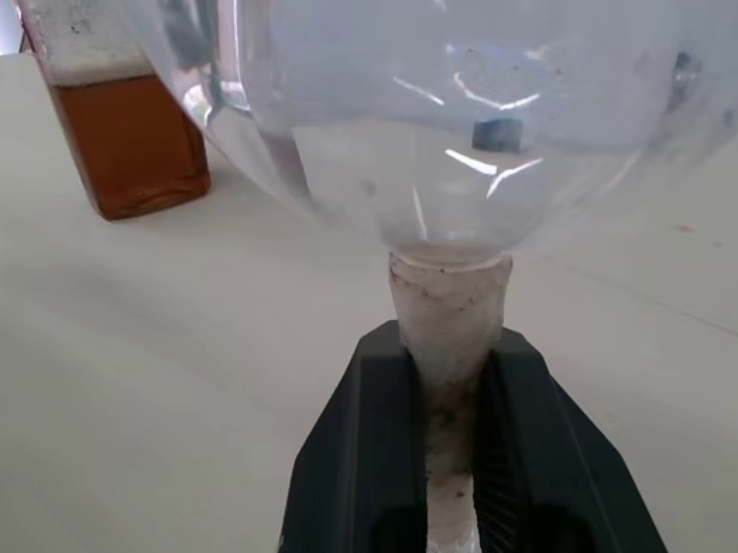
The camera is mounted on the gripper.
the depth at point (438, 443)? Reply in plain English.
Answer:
Around 8.0cm.
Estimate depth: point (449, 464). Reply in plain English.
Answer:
The camera is 8.2cm from point (449, 464).
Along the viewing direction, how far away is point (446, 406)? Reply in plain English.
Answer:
Estimated at 7.8cm.
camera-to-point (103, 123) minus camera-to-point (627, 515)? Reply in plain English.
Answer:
Point (103, 123) is farther by 18.3cm.
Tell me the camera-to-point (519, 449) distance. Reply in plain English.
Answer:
Somewhere near 6.3cm.
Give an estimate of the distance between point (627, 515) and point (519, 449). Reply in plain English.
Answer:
Looks like 1.3cm.
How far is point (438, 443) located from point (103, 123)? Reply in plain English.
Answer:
Looks like 22.4cm.
